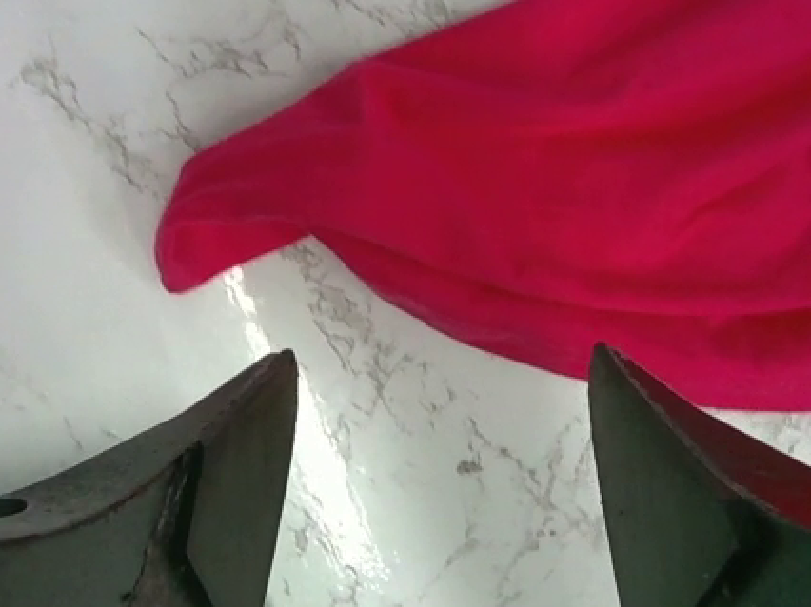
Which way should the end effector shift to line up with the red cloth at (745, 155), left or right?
right
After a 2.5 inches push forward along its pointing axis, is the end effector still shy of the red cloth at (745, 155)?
yep
